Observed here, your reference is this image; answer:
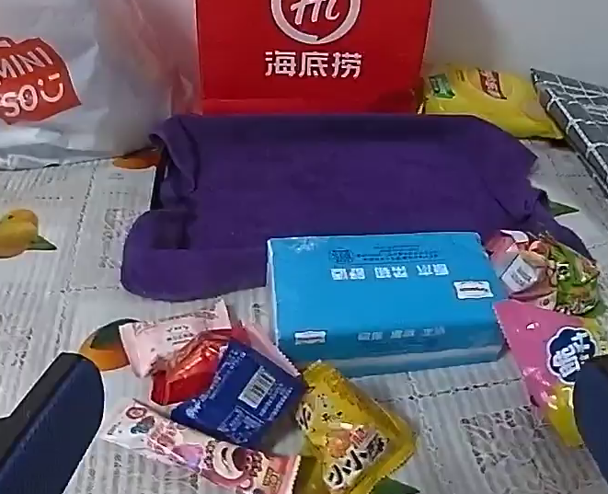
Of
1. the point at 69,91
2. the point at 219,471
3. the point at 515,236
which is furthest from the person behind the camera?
the point at 69,91

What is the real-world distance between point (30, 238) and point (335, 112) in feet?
1.059

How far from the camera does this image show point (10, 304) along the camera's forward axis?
40.1 centimetres

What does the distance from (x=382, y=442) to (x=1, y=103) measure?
17.53 inches

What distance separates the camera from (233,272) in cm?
41.1

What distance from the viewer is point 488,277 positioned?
36.5cm

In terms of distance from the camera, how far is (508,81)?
2.086 feet

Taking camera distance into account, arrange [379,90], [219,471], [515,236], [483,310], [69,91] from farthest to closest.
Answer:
[379,90]
[69,91]
[515,236]
[483,310]
[219,471]

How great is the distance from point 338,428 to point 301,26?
1.220ft

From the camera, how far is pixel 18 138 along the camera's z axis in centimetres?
50.3

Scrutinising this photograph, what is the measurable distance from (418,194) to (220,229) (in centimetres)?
18.7

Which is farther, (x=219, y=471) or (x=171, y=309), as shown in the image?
(x=171, y=309)

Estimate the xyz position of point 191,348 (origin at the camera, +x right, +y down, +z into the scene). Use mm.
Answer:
(-69, 62, 338)

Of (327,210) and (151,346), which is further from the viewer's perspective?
(327,210)

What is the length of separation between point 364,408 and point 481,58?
0.540 metres

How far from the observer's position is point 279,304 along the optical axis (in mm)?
344

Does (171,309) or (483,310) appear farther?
(171,309)

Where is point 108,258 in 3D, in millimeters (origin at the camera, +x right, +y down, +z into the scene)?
(-160, 11, 445)

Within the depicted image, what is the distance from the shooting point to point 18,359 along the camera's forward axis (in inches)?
14.27

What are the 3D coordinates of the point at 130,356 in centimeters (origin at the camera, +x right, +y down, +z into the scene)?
(-11.6, 7.4, 36.2)

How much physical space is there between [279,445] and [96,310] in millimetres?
173

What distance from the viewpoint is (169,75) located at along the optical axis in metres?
0.557

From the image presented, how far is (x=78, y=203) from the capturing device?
1.622 ft
